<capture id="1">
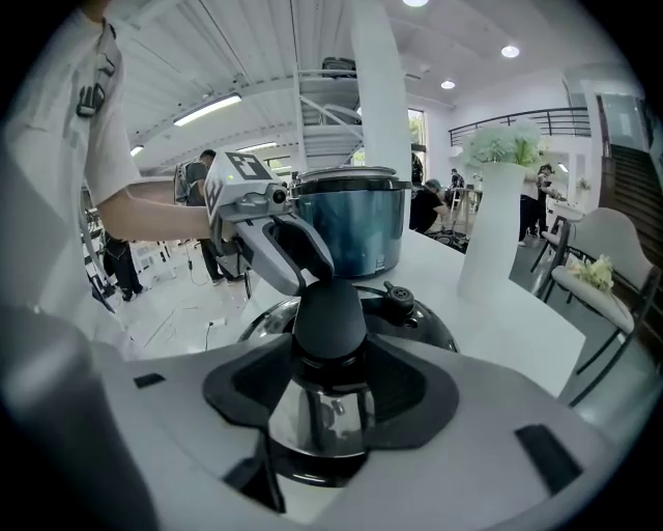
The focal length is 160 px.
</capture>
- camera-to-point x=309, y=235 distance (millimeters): 194
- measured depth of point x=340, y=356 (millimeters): 86
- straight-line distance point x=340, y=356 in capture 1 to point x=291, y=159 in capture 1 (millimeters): 6155
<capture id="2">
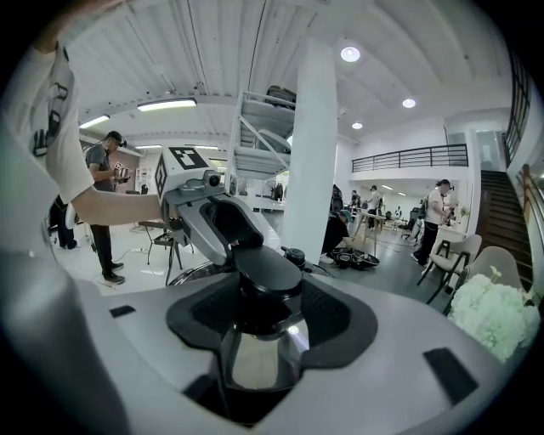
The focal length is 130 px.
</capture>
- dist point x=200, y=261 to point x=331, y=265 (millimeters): 1914
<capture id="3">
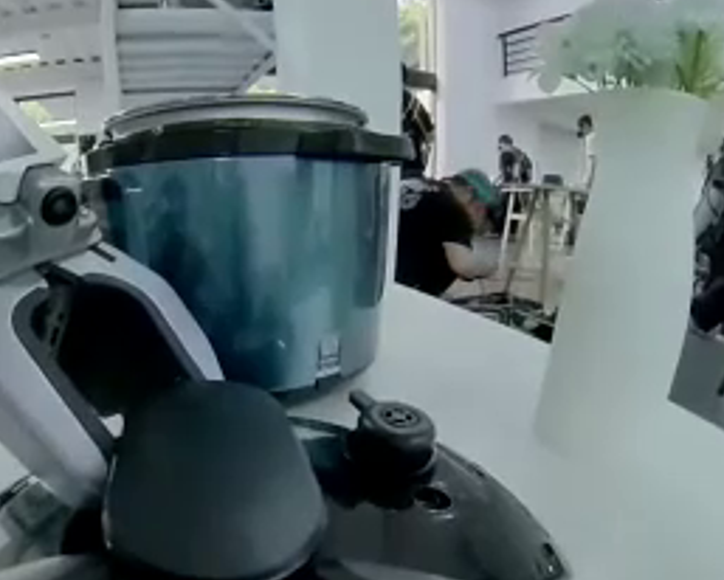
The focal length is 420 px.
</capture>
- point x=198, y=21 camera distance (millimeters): 1117
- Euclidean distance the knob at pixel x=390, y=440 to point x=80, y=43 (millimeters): 5541
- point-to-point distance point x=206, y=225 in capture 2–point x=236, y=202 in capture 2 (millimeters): 73
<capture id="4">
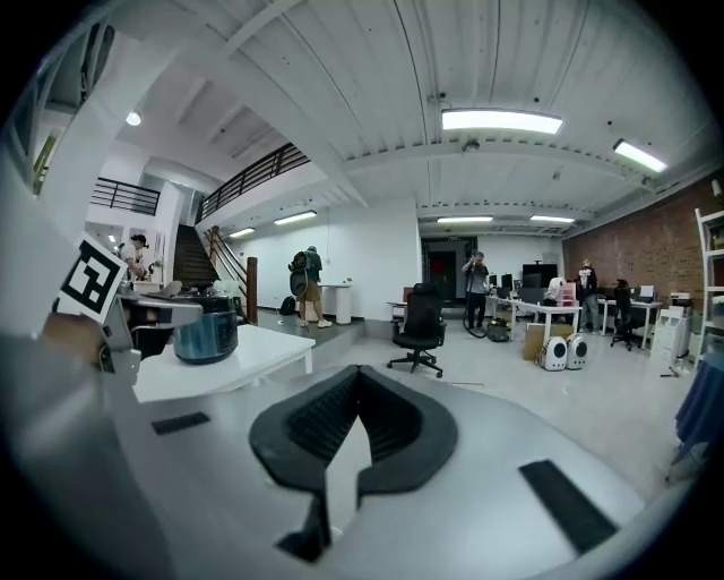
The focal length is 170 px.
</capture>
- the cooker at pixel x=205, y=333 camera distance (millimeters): 451
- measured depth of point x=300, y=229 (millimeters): 4142
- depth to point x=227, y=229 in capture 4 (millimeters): 4504
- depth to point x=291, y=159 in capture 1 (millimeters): 4876
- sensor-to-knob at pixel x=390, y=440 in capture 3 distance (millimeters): 139
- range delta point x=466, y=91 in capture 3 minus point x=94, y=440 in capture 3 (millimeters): 6780
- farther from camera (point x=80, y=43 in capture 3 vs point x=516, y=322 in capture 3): point x=80, y=43 in capture 3
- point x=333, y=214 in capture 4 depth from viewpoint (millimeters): 3814
